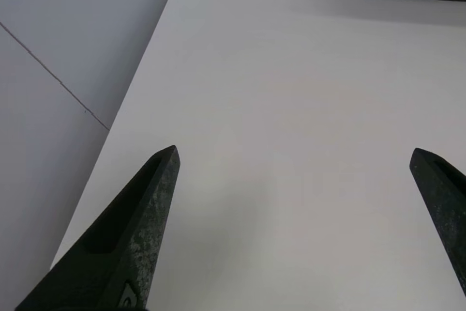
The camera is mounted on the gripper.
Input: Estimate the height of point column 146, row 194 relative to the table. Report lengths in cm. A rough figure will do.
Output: It's 21 cm up.
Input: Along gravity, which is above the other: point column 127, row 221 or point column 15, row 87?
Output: It's point column 127, row 221.
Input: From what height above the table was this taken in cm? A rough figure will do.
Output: The camera is at 30 cm.
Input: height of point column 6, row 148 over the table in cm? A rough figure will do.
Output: It's 5 cm up.
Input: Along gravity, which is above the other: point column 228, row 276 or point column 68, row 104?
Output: Point column 68, row 104 is higher.
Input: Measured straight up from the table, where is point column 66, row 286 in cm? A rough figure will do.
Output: It's 23 cm up.
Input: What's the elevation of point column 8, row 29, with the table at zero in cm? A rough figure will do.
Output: It's 11 cm up.
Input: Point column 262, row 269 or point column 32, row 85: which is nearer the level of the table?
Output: It's point column 262, row 269.
